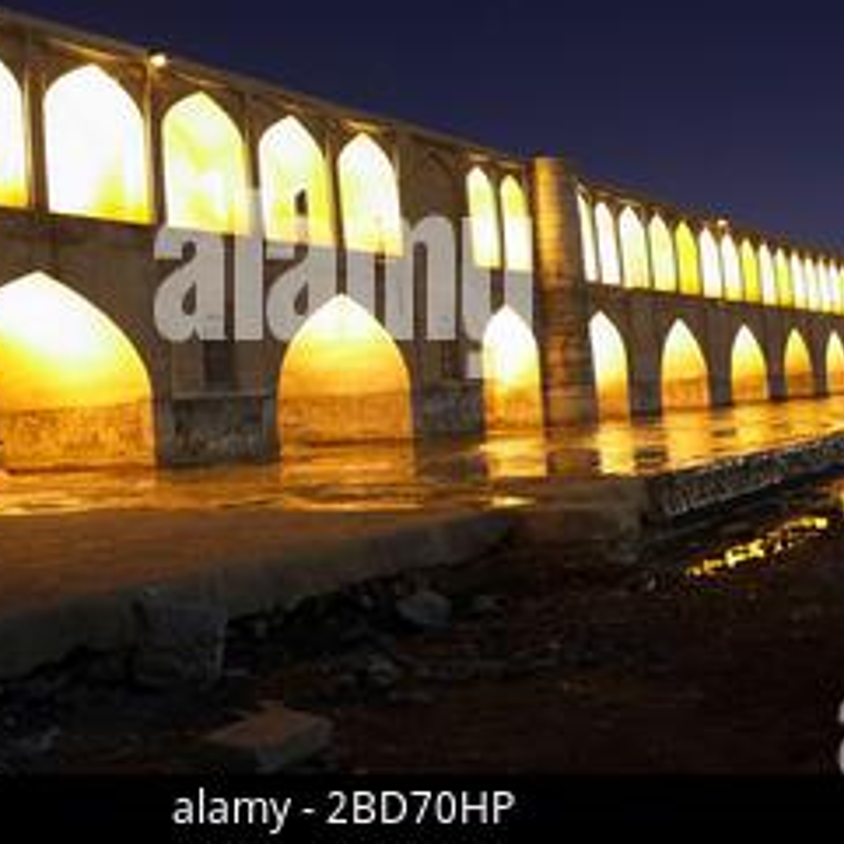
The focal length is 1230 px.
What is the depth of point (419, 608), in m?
6.45
